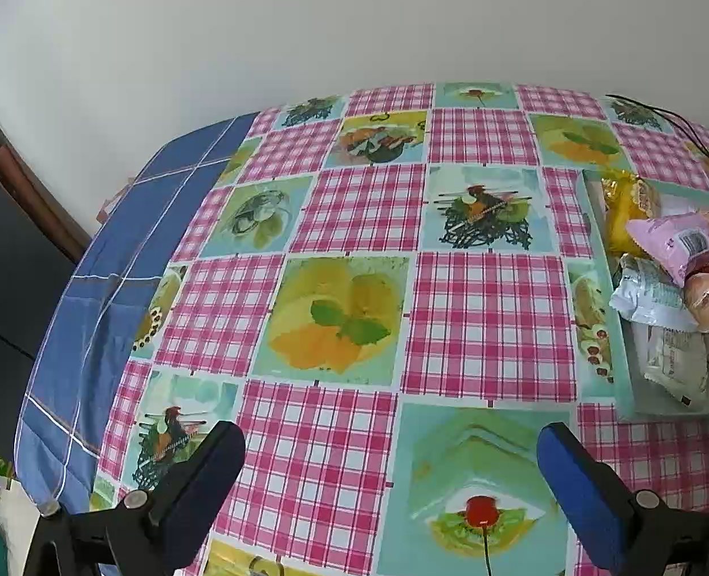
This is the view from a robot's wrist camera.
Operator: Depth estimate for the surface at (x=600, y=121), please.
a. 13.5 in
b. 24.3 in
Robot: a
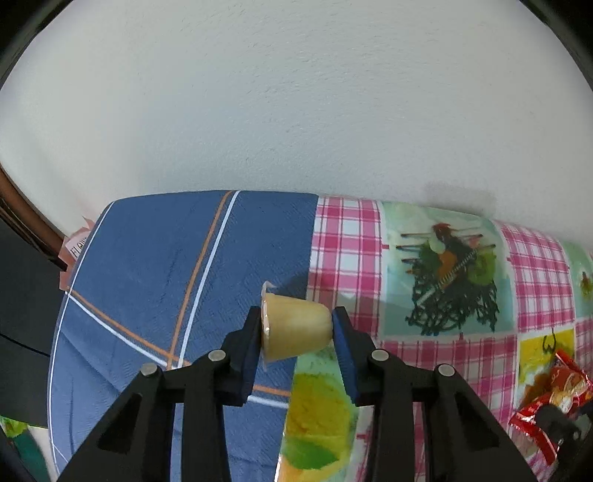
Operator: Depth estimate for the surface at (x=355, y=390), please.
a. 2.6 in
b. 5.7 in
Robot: a
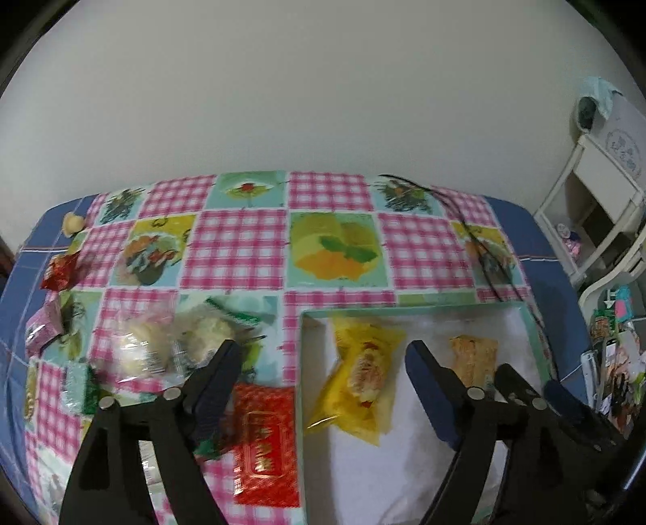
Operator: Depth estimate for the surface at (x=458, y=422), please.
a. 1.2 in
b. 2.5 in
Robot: b
